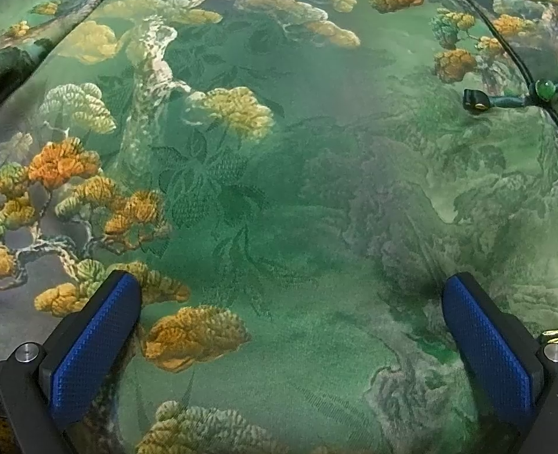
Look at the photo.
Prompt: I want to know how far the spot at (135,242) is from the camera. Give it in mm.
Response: 105 millimeters

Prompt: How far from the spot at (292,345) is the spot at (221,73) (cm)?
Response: 9.7 centimeters

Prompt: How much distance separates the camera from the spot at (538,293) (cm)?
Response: 8.9 centimeters

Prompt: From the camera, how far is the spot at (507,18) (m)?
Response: 0.141 meters

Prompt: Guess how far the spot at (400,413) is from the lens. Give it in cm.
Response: 8.2 centimeters

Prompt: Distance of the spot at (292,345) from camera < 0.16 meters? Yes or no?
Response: yes

